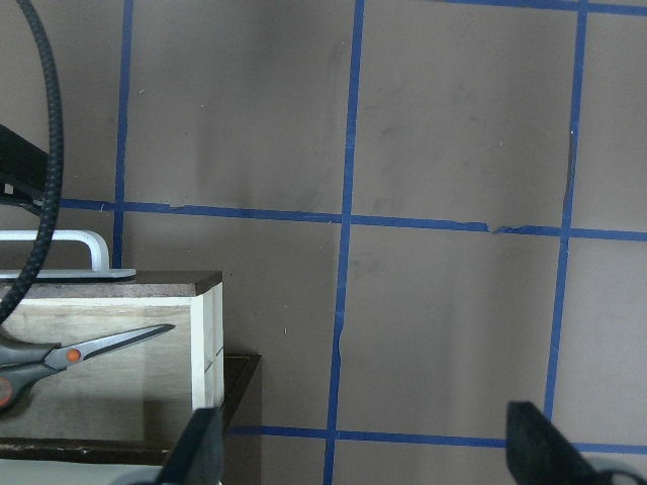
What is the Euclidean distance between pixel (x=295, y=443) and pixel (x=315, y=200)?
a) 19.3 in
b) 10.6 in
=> b
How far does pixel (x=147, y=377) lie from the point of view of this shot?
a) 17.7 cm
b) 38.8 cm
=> b
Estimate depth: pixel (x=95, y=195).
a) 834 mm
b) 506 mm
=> b
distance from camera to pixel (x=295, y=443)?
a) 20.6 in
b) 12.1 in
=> a
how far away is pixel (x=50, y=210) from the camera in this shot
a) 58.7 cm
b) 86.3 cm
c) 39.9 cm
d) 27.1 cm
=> d
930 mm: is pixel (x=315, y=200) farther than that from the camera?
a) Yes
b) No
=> b
